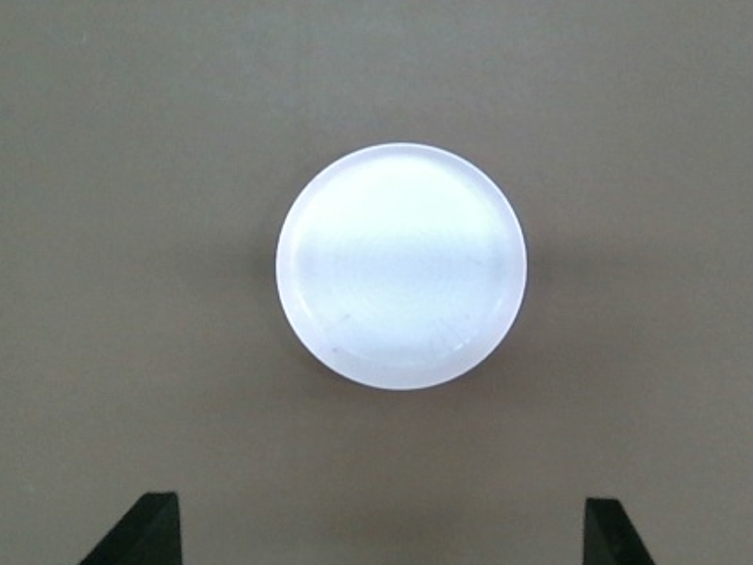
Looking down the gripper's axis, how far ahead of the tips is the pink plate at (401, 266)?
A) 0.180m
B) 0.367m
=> B
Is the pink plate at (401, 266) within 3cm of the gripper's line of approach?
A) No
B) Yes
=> B
